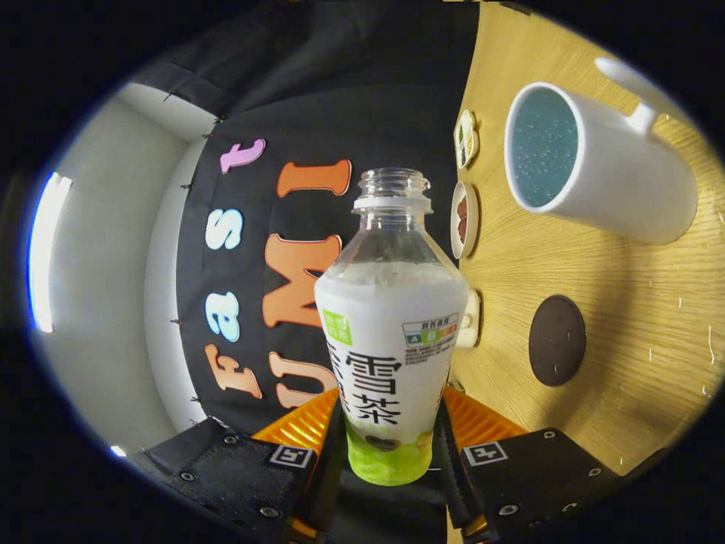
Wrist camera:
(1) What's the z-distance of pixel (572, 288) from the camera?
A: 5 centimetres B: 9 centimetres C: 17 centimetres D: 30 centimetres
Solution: C
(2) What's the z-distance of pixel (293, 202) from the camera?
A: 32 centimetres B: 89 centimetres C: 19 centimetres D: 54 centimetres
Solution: B
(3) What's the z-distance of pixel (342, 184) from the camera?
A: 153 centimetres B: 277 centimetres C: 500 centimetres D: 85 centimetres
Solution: D
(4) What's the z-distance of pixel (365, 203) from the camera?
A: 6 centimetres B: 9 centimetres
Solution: B
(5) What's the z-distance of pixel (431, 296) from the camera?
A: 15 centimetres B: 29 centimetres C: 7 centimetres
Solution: C
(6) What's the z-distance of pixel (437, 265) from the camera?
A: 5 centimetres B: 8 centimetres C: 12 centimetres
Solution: B
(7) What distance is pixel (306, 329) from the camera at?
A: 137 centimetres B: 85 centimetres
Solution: B
